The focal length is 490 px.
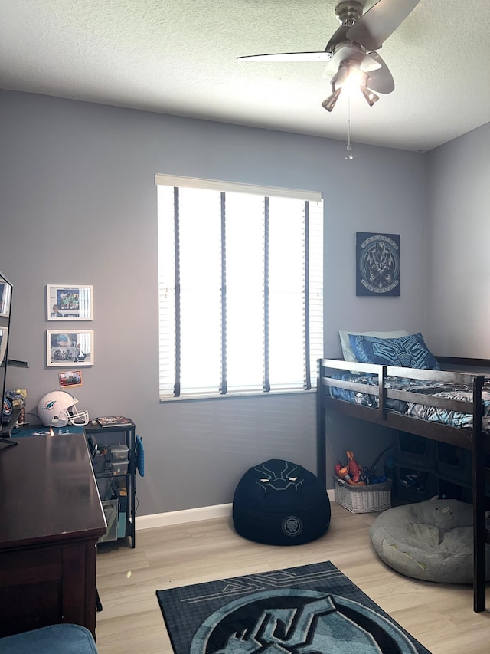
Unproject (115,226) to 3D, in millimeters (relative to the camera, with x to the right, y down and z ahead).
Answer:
(-814, -629, 3104)

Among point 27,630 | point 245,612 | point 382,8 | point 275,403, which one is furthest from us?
point 275,403

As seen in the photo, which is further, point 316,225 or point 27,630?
point 316,225

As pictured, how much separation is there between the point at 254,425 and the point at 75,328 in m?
1.35

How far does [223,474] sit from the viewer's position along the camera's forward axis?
10.9 feet

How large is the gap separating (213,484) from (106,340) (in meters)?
1.20

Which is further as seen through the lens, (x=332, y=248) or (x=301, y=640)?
(x=332, y=248)

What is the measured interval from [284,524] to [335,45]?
244 centimetres

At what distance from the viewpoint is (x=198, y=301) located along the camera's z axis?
130 inches

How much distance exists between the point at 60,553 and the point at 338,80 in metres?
1.99

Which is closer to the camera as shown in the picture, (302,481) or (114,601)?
(114,601)

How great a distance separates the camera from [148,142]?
3.17 m

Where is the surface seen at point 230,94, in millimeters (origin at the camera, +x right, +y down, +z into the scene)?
(-88, -1371, 2924)

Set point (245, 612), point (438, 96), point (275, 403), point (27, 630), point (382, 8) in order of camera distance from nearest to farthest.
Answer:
point (27, 630) < point (382, 8) < point (245, 612) < point (438, 96) < point (275, 403)

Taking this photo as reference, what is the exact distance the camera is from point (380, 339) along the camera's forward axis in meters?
3.49

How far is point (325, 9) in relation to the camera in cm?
210

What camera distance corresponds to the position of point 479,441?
2.20 meters

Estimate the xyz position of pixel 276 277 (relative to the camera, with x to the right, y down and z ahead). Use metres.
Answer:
(0.22, -0.35, 3.50)

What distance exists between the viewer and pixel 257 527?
2.89 meters

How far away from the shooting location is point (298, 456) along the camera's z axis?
11.7ft

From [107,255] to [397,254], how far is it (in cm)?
219

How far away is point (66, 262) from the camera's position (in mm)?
2990

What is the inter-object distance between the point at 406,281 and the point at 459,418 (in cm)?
179
